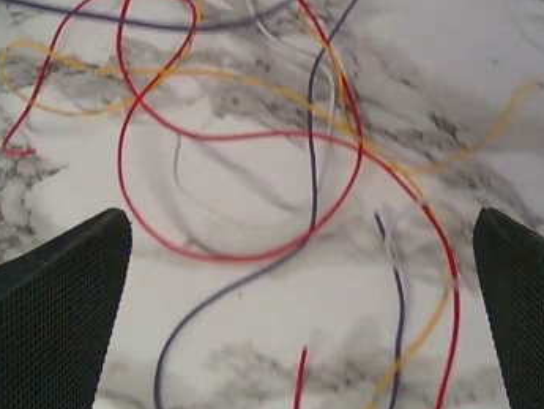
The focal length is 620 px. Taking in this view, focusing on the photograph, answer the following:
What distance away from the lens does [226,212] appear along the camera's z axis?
0.28m

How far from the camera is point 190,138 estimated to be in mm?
290

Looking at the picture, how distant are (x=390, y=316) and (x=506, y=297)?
0.13 metres

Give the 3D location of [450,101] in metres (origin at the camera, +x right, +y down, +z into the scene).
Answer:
(0.076, -0.044, 0.258)

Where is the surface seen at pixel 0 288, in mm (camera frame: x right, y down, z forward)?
(-41, 13, 98)

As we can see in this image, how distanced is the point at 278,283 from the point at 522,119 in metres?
0.12

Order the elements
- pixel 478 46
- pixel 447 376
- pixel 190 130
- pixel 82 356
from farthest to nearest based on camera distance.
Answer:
pixel 190 130 > pixel 478 46 > pixel 447 376 > pixel 82 356

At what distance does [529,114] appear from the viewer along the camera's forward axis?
0.811 feet

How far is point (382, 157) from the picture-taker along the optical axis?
10.31 inches

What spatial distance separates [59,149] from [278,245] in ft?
0.41

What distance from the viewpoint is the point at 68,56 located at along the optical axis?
0.32 metres

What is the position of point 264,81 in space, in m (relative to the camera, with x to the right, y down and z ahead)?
(-0.004, -0.057, 0.285)

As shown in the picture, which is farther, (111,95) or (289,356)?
(111,95)

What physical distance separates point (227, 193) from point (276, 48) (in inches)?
2.83

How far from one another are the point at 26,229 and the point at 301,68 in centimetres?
15.2

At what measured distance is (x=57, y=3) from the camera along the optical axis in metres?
0.33

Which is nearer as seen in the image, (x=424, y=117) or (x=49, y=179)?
(x=424, y=117)

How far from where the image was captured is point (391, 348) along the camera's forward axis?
0.25 metres

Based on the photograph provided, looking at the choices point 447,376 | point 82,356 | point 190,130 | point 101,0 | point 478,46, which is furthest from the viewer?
point 101,0

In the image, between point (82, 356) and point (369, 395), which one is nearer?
point (82, 356)

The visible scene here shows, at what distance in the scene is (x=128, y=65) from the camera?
0.31 metres

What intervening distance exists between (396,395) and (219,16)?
0.19 meters

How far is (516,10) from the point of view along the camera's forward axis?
10.12 inches
